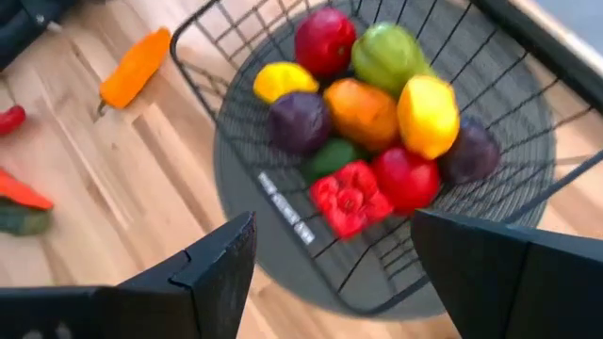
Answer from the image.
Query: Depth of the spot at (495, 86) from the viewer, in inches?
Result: 13.1 inches
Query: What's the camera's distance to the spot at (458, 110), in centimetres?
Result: 33.6 centimetres
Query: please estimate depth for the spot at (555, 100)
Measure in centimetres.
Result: 32.0 centimetres
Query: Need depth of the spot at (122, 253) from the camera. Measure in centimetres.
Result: 38.7 centimetres
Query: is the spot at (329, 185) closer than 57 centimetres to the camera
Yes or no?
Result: yes
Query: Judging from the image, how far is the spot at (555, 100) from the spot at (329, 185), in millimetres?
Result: 263 millimetres
